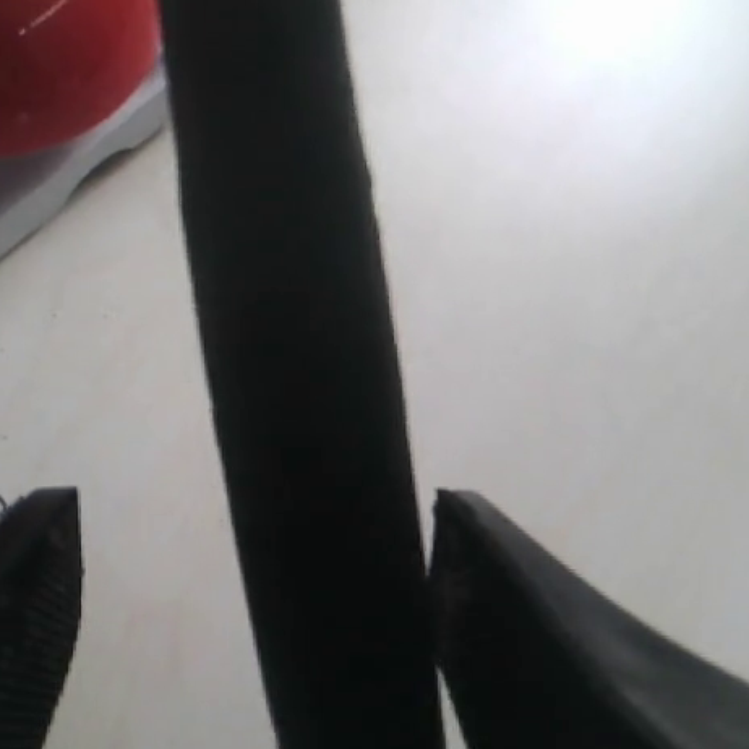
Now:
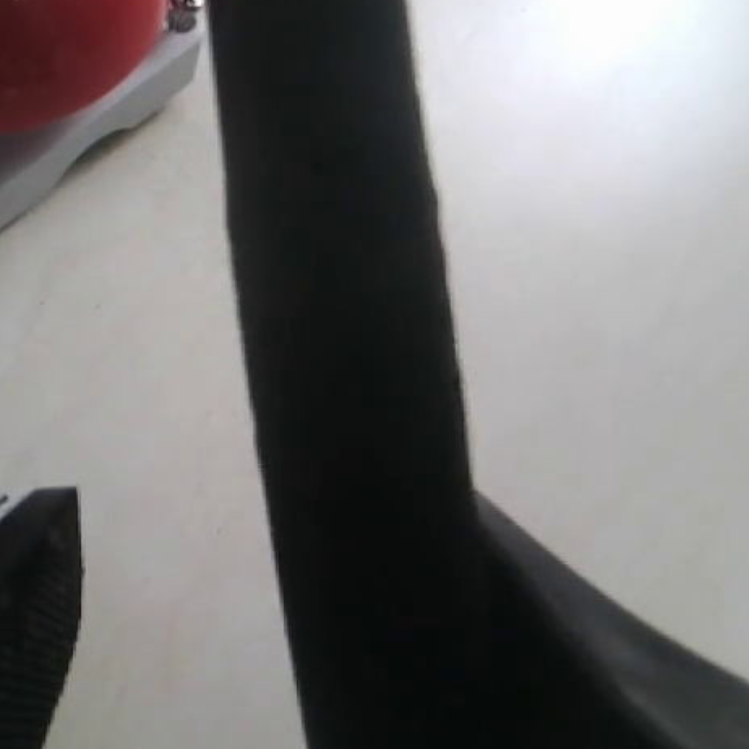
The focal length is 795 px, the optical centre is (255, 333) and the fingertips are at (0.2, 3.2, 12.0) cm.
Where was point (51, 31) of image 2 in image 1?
[53, 61]
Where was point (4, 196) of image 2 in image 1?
[16, 216]
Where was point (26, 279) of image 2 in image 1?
[39, 293]
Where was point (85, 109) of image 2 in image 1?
[89, 131]
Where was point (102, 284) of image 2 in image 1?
[109, 295]
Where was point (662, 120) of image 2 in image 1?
[651, 118]
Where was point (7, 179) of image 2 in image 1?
[19, 199]
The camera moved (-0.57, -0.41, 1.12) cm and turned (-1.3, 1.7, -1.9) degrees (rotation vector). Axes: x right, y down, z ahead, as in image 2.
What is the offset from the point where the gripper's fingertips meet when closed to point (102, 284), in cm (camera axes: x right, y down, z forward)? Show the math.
In image 1: (109, 295)
Lens distortion: small, but the parallax is too slight for a reliable depth
Depth ≈ 20.2 cm
Right of the camera = (x - centre x) · depth / focal length = (102 - 255) · 20.2 / 795 = -3.9 cm
Down from the camera = (y - centre y) · depth / focal length = (284 - 333) · 20.2 / 795 = -1.2 cm
From the fingertips = (right, down, depth) - fingertips = (-3.9, -1.2, 20.2) - (0.2, 3.2, 12.0) = (-4.1, -4.4, 8.2) cm
Would the fingertips close on that exact spot? no
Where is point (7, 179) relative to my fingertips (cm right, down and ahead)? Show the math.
In image 1: (19, 199)
Lens distortion: small, but the parallax is too slight for a reliable depth
Depth ≈ 17.9 cm
Right of the camera = (x - centre x) · depth / focal length = (7 - 255) · 17.9 / 795 = -5.6 cm
Down from the camera = (y - centre y) · depth / focal length = (179 - 333) · 17.9 / 795 = -3.5 cm
From the fingertips = (right, down, depth) - fingertips = (-5.6, -3.5, 17.9) - (0.2, 3.2, 12.0) = (-5.8, -6.7, 5.9) cm
Would the fingertips close on that exact spot? no
